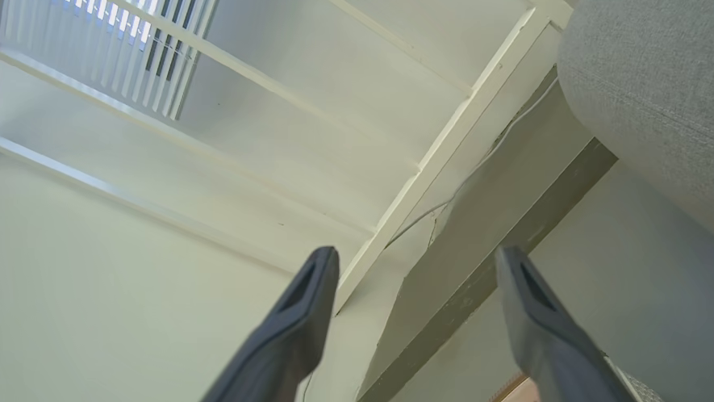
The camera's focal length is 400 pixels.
Input: Find out if the point at [544, 383] is farther than 0.036 m from the camera
Output: yes
Input: What is the distance between the camera and the point at [230, 255], in m?
Output: 1.021 m
Input: I want to know how far the point at [448, 359] is from the point at [544, 383]. (in m)
Output: 0.882 m
Input: How far away does the point at [336, 179] sit from the point where this was shot, in m?
Output: 1.148 m
Input: The point at [253, 376] further away than the point at [706, 258]?
Output: no
Input: What's the range from the camera to the point at [448, 359], in m?
Output: 0.872 m
Input: Does the point at [474, 299] sit beyond the 1.6 m mark from the camera?
Output: no
Input: Length of the straight line joining the point at [706, 258] and the point at [230, 255], in m?
Output: 0.953 m
